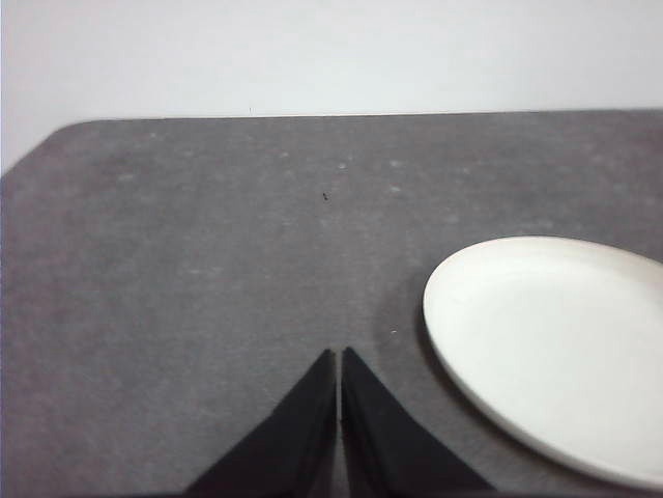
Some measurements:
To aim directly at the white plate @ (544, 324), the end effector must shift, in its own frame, down.
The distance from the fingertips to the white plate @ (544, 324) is 23.9 cm.
